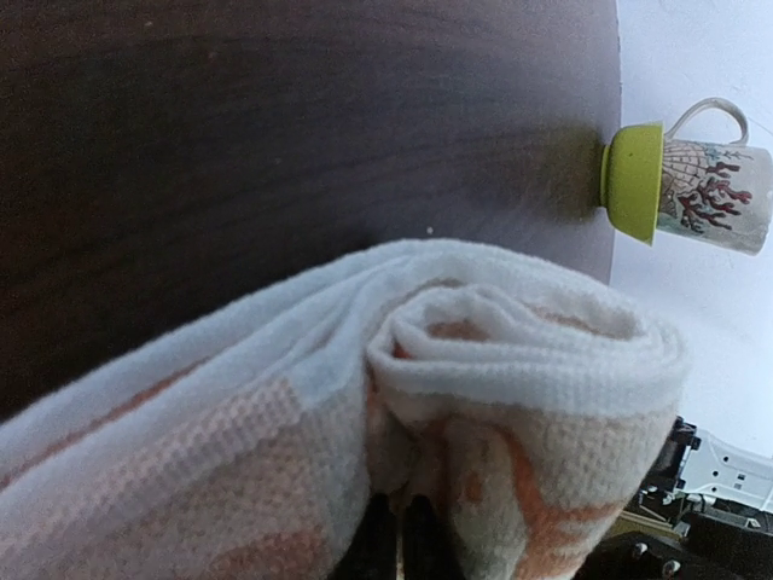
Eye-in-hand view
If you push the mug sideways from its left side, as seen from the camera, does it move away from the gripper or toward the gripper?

away from the gripper

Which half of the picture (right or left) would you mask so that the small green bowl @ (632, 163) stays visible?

left

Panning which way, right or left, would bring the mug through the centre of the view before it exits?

right

